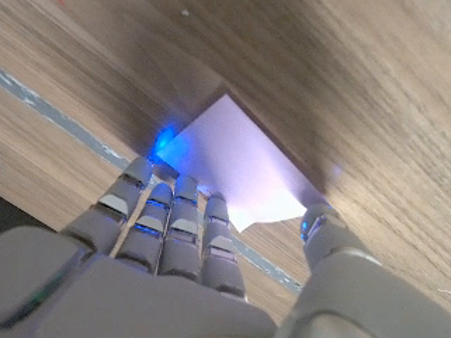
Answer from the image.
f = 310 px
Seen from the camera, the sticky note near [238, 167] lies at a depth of 6.2 inches.
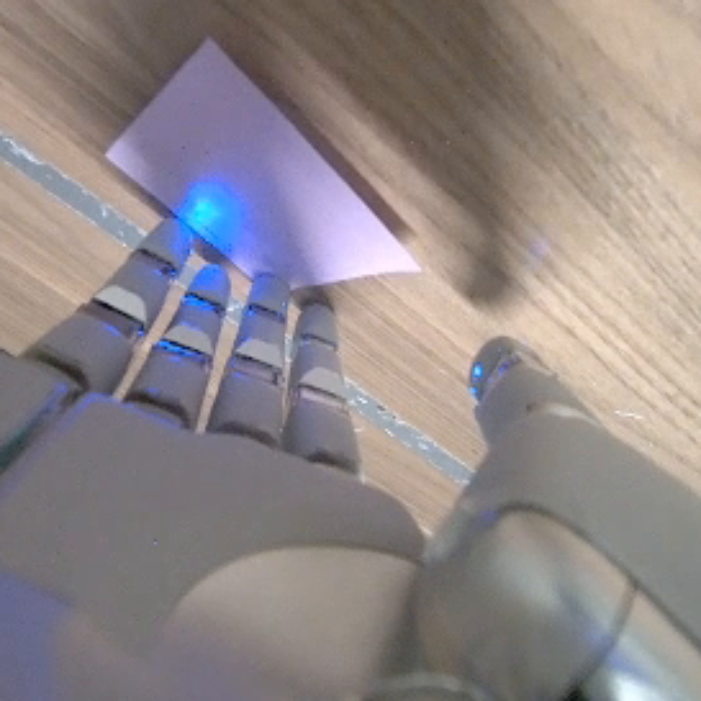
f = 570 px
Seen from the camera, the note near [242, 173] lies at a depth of 5.0 inches.
